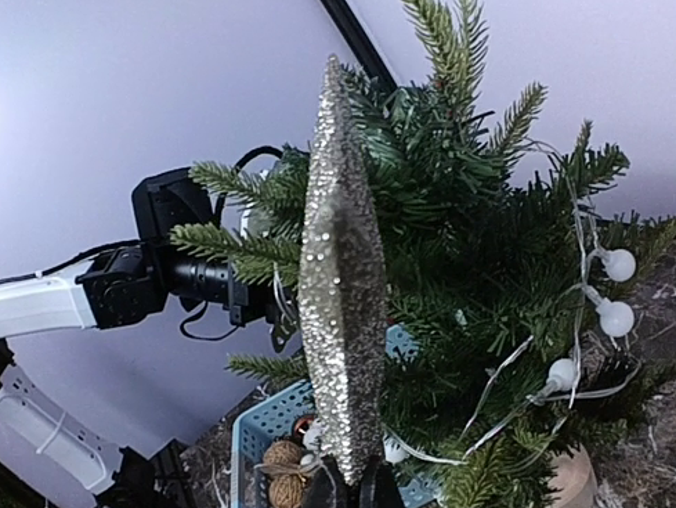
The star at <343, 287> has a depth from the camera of 0.086m.
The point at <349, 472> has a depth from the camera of 0.088m.
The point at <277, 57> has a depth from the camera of 0.772m.
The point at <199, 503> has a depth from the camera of 0.623m.
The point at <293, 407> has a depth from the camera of 0.601m.
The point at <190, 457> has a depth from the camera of 0.727m.
